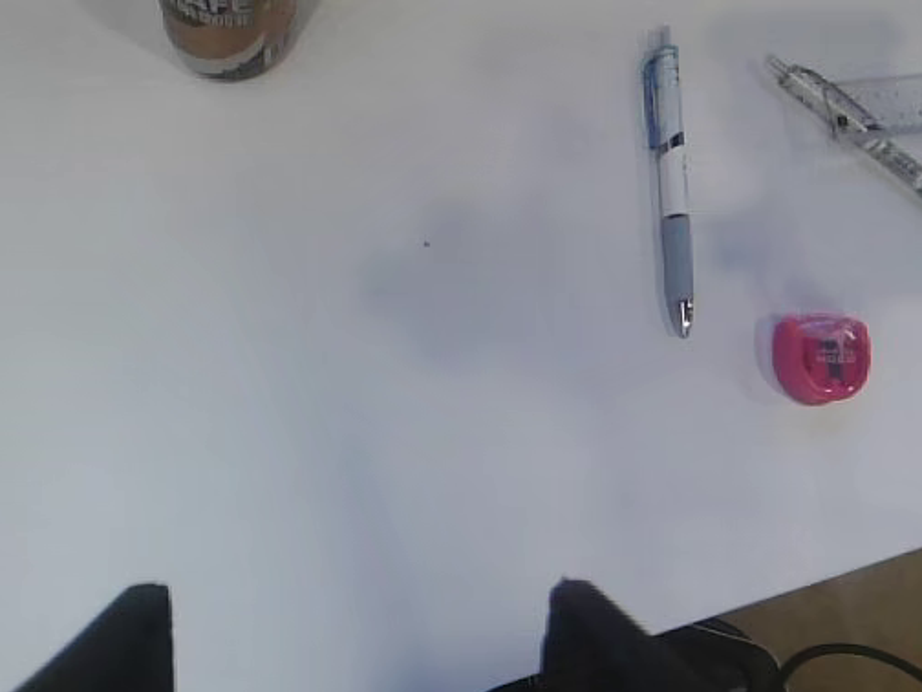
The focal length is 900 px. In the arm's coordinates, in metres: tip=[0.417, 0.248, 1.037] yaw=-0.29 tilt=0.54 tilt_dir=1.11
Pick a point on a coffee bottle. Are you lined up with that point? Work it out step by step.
Coffee bottle: at (225, 37)
Going straight down, the gripper lands at: (289, 584)
Offset right in the image ~ -0.031 m
Offset up in the image ~ 0.220 m
Image right, in the arm's axes = (cos(yaw), sin(yaw)) = (cos(-0.29), sin(-0.29)) = (0.958, -0.286)
Image up, in the arm's axes = (-sin(yaw), cos(yaw)) = (0.286, 0.958)
Move = offset right * image right + offset up * image up = -0.031 * (0.958, -0.286) + 0.220 * (0.286, 0.958) = (0.033, 0.220) m
Goal = tip + move = (0.417, 0.248) + (0.033, 0.220) = (0.450, 0.468) m
Length of the move = sqrt(0.033**2 + 0.220**2) = 0.222 m
Lined up (within 0.02 m)? 0.222 >= 0.02, so no
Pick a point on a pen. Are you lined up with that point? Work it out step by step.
Pen: at (661, 72)
Going straight down, the gripper lands at: (289, 584)
Offset right in the image ~ 0.168 m
Offset up in the image ~ 0.235 m
Image right, in the arm's axes = (cos(yaw), sin(yaw)) = (cos(-0.29), sin(-0.29)) = (0.958, -0.286)
Image up, in the arm's axes = (-sin(yaw), cos(yaw)) = (0.286, 0.958)
Move = offset right * image right + offset up * image up = 0.168 * (0.958, -0.286) + 0.235 * (0.286, 0.958) = (0.228, 0.177) m
Goal = tip + move = (0.417, 0.248) + (0.228, 0.177) = (0.645, 0.425) m
Length of the move = sqrt(0.228**2 + 0.177**2) = 0.289 m
Lined up (within 0.02 m)? 0.289 >= 0.02, so no
